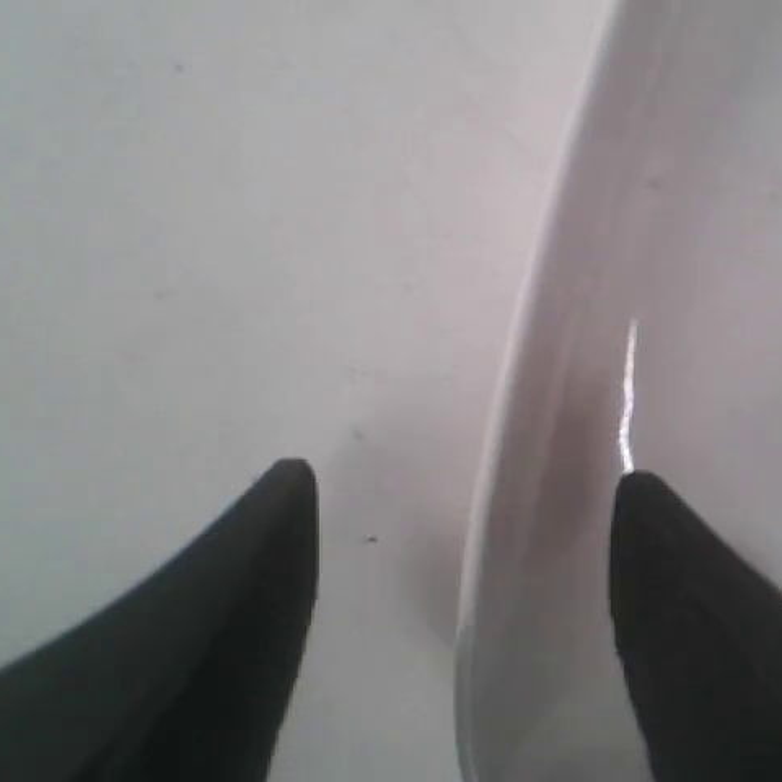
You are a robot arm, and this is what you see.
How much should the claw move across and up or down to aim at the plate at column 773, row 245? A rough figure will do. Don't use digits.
Right: five centimetres; up: four centimetres

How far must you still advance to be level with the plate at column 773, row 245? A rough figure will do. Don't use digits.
Four centimetres

